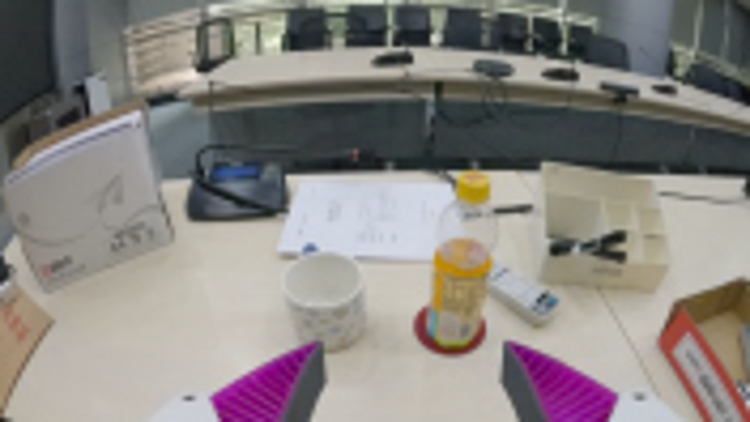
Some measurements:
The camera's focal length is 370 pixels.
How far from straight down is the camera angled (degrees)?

57

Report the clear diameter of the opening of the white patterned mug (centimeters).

8.7

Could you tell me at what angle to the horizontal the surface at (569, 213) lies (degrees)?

88

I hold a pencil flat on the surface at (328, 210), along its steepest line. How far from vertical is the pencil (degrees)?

88

